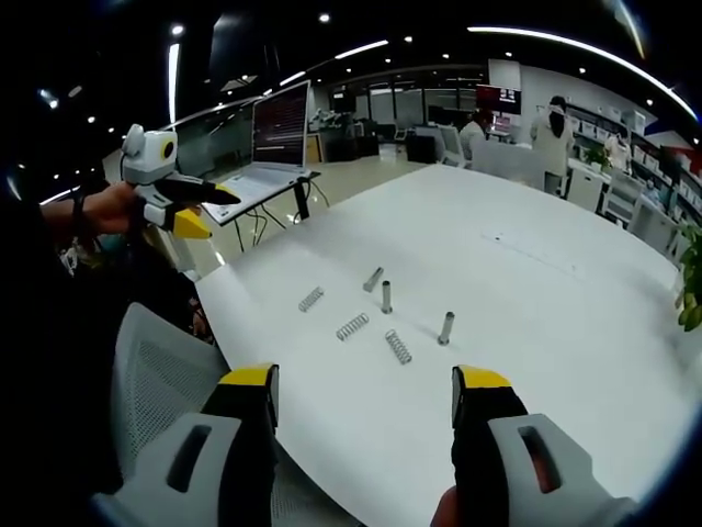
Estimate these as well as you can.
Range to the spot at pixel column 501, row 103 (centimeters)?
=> Approximately 208.8 centimeters.
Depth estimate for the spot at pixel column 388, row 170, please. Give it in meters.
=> The depth is 3.855 meters.
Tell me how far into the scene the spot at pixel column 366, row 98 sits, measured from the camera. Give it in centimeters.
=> Approximately 464.6 centimeters.
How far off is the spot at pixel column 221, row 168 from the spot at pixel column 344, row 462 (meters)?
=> ~6.134 meters
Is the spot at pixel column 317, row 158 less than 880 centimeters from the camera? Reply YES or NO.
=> YES
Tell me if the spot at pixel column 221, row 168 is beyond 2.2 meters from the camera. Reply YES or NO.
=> YES
